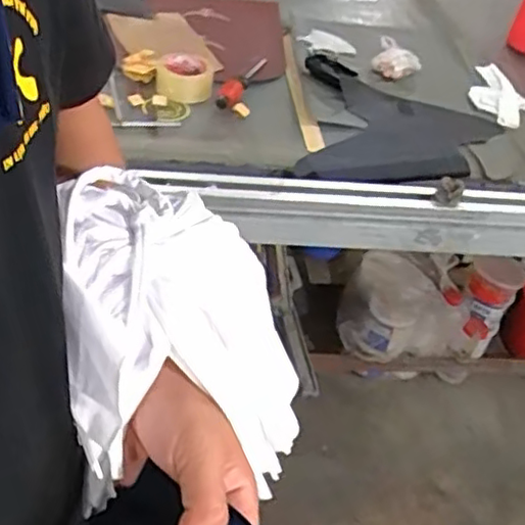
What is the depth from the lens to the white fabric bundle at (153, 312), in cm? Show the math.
Edges: (72, 178), (103, 509)
Actual size parallel to the image plane ≈ 19.8 cm
Size in pixels = √((103 − 72)² + (509 − 178)²) = 332 px
Focal length ≈ 670 px
Depth = focal length × actual size / size in pixels = 670 × 19.8 / 332 = 40.0 cm
